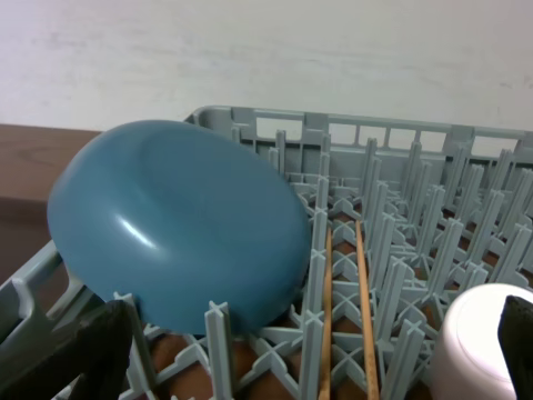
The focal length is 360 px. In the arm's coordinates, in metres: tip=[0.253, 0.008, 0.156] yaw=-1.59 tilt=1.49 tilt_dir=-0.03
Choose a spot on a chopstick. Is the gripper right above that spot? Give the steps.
Chopstick: pixel (370, 357)
Going straight down, the gripper lands: below the image
Error right in the image ≈ 0.045 m
Error up in the image ≈ 0.104 m
Image right, in the arm's axes = (cos(yaw), sin(yaw)) = (cos(-1.59), sin(-1.59)) = (-0.019, -1.000)
Image up, in the arm's axes = (-sin(yaw), cos(yaw)) = (1.000, -0.019)
Move = error right × image right + error up × image up = 0.045 × (-0.019, -1.000) + 0.104 × (1.000, -0.019) = (0.103, -0.047) m
New position = tip + move = (0.253, 0.008) + (0.103, -0.047) = (0.356, -0.039) m
Distance to move = √(0.103² + (-0.047)²) = 0.113 m
Lined up (within 0.02 m)? 0.113 ≥ 0.02, so no
